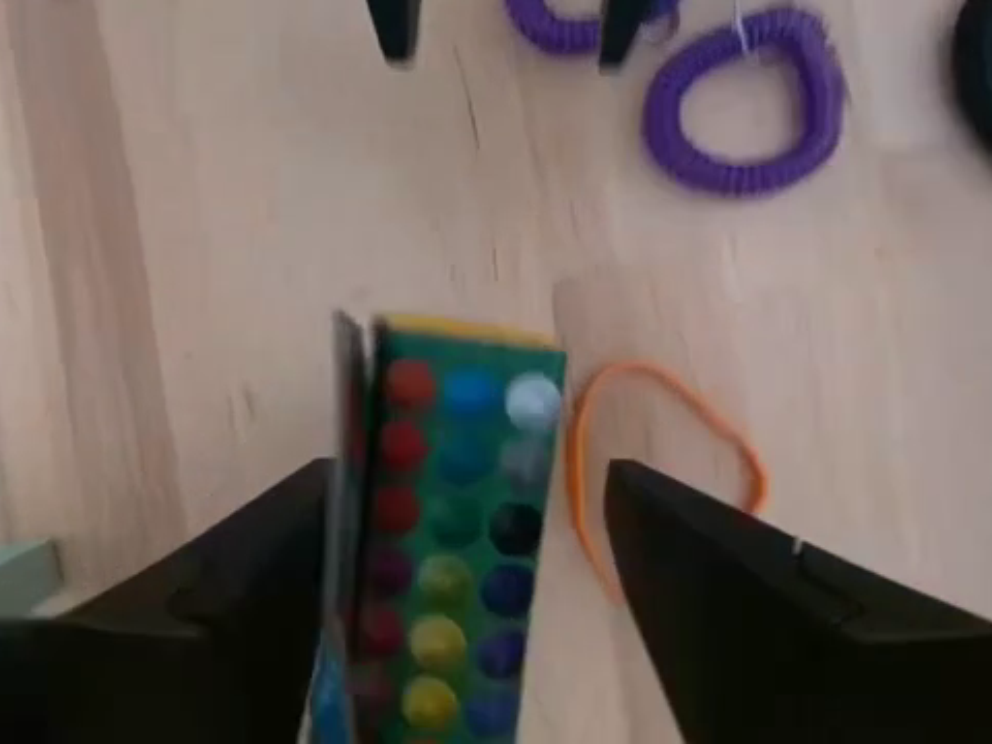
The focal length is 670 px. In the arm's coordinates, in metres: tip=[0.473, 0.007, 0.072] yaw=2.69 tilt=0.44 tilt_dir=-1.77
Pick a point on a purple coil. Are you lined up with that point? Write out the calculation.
Purple coil: at (786, 29)
Where the gripper would land: (478, 495)
Offset right in the image ~ 0.080 m
Offset up in the image ~ 0.115 m
Image right, in the arm's axes = (cos(yaw), sin(yaw)) = (cos(2.69), sin(2.69)) = (-0.900, 0.436)
Image up, in the arm's axes = (-sin(yaw), cos(yaw)) = (-0.436, -0.900)
Move = offset right * image right + offset up * image up = 0.080 * (-0.900, 0.436) + 0.115 * (-0.436, -0.900) = (-0.122, -0.069) m
New position = tip + move = (0.473, 0.007) + (-0.122, -0.069) = (0.351, -0.062) m
Length of the move = sqrt((-0.122)**2 + (-0.069)**2) = 0.140 m
Lined up (within 0.02 m)? 0.140 >= 0.02, so no
